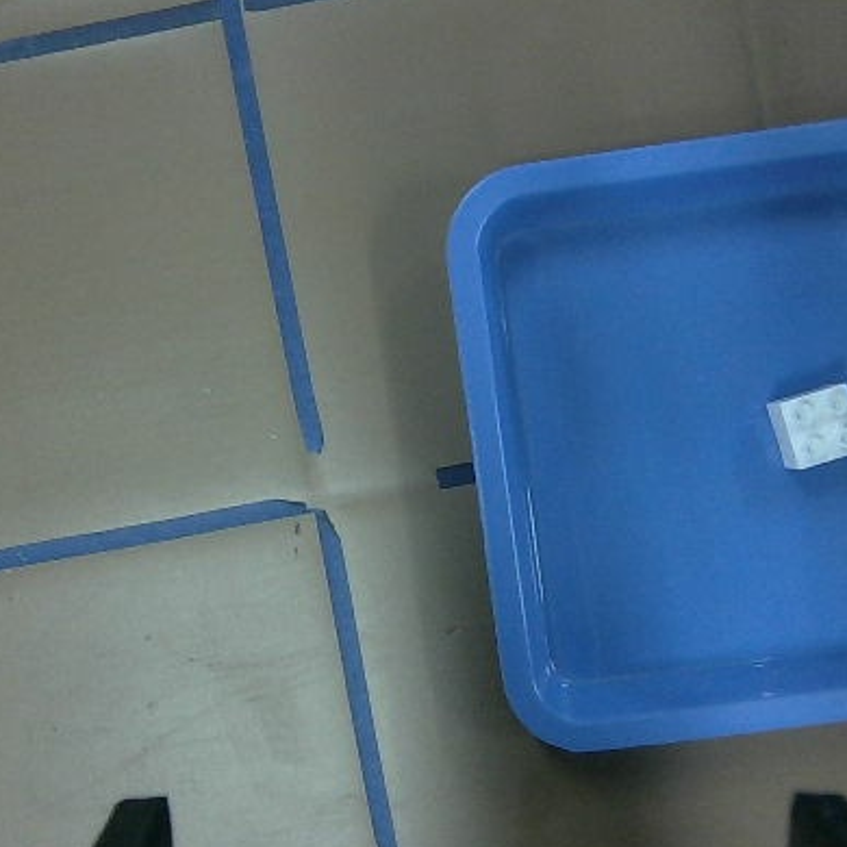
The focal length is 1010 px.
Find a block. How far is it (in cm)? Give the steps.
Pixel: (815, 424)
Edge pixels: (806, 391), (827, 462)
Span in pixels = sqrt((827 - 806)^2 + (462 - 391)^2) = 74 px
Physical span: about 3.4 cm
Distance = focal length * physical span / span in pixels = 1010 * 3.4 / 74 = 46.4 cm
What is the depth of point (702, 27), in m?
0.47
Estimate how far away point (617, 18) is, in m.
0.47
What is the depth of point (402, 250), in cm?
48.2
